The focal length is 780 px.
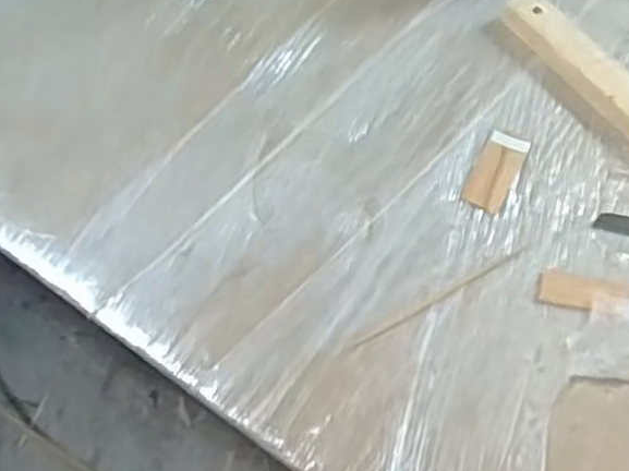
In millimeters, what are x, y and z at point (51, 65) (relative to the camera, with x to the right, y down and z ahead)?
(-237, -155, 707)

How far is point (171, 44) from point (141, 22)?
4.0 centimetres

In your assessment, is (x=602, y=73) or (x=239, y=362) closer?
(x=239, y=362)

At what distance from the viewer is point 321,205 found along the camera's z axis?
643 millimetres

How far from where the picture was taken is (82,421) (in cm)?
138.1

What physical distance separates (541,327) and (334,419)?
0.170m

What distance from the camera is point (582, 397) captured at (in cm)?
57.2

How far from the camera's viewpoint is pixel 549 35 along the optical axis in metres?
0.689

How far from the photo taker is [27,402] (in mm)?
1388

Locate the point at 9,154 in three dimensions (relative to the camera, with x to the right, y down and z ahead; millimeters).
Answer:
(-253, -70, 666)

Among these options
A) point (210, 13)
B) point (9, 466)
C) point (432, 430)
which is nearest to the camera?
point (432, 430)

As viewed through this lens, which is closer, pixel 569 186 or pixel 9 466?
pixel 569 186

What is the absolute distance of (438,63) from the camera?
0.711m

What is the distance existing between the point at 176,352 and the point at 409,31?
36.8 centimetres

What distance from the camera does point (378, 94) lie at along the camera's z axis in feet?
2.287

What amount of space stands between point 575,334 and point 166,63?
42.3cm

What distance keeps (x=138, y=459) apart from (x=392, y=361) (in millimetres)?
878

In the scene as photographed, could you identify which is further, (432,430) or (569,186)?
(569,186)

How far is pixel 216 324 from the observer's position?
0.606 meters

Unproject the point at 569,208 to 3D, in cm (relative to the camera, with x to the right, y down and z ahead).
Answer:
(21.4, -2.3, 64.2)

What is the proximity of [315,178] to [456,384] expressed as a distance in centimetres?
19.9

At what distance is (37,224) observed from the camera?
645 millimetres

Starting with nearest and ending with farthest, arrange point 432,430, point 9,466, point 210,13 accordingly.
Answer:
point 432,430
point 210,13
point 9,466
